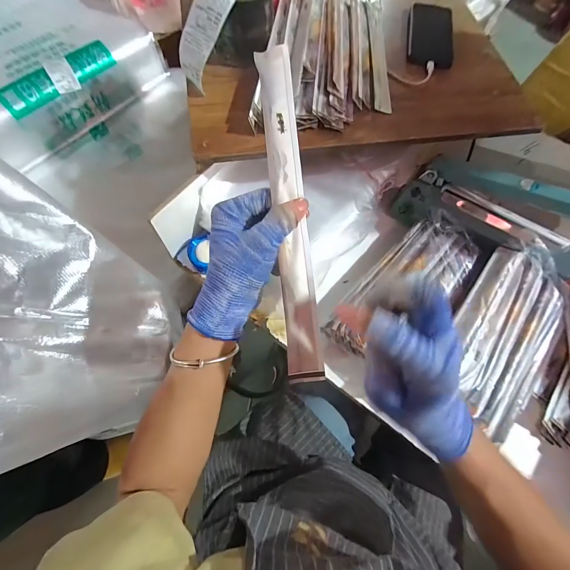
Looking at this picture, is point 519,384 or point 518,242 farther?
point 518,242

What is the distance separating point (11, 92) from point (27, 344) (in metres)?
0.69

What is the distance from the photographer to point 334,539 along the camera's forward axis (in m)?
0.30

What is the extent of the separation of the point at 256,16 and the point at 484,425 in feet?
2.14

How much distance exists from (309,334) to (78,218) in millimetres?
709

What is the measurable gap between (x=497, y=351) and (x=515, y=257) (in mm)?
163

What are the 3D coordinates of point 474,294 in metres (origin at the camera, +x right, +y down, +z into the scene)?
(0.290, 0.014, 0.454)

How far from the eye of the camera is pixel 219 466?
443 millimetres

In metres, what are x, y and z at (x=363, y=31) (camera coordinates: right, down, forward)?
(0.136, -0.441, 0.517)

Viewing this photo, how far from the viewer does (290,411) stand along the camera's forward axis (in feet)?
1.57

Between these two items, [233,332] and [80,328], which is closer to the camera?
[233,332]

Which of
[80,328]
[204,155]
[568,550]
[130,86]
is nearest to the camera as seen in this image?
[568,550]

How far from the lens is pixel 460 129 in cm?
44.4

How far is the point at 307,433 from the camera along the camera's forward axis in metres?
0.46

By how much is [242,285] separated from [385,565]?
23.1 centimetres

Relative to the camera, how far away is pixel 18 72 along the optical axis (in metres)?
0.68

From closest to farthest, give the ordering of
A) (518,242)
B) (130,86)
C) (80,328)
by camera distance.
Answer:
(80,328) → (518,242) → (130,86)

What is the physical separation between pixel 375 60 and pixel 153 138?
22.70 inches

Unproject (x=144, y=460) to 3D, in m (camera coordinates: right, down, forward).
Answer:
(-0.120, 0.149, 0.253)

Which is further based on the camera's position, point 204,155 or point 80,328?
point 204,155

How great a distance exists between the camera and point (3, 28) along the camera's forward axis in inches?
29.29

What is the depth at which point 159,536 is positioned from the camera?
0.20 meters

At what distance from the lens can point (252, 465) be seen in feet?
1.34
